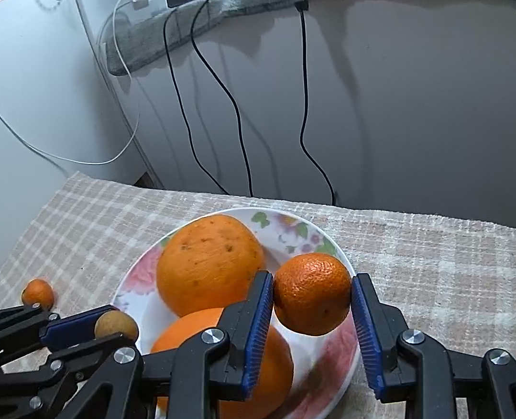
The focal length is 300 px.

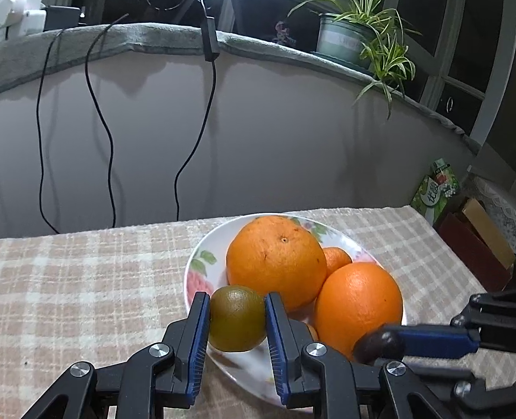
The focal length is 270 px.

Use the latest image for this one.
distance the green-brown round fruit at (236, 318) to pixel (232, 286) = 1.7cm
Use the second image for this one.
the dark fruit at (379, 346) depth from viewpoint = 10.1cm
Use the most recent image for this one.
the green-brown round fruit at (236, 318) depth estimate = 10.9cm
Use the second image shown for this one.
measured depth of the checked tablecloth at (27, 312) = 13.0cm
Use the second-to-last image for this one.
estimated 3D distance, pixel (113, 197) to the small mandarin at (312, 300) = 34.9cm
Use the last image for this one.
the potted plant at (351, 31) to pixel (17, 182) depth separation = 13.7cm
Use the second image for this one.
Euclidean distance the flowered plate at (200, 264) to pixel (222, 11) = 113.8cm
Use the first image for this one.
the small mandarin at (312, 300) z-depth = 11.1cm
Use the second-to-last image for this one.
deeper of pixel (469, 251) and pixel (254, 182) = pixel (254, 182)
